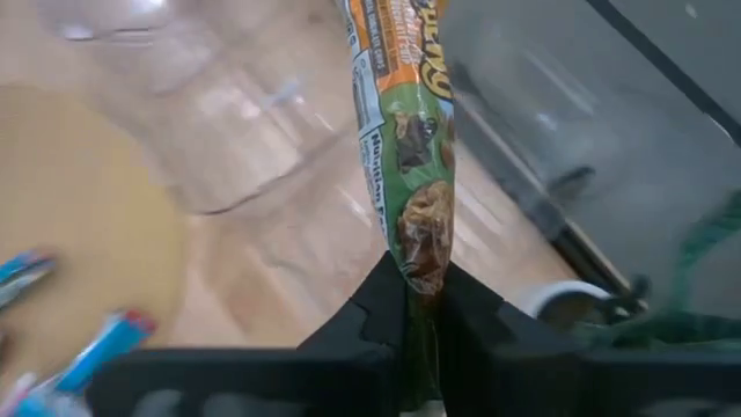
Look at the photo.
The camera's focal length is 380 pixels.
Determine, in the wrist camera frame, whether the TCP must shift up or down to point straight at the green-brown granola bar seen at <412, 162>.
(A) up
(B) down
-> A
